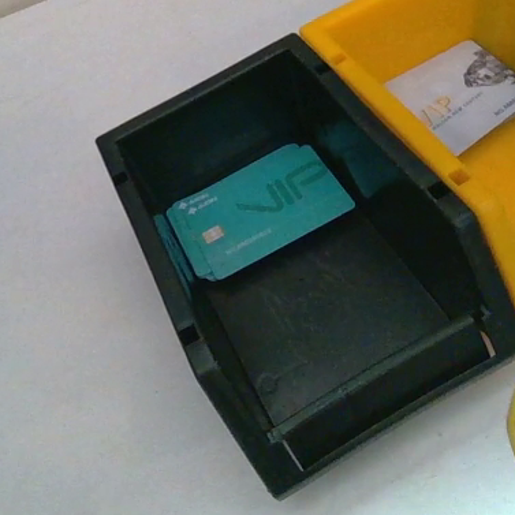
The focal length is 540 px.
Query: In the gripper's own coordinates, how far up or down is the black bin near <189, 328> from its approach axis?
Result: 5.9 cm down.
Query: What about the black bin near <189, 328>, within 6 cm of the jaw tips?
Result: No.
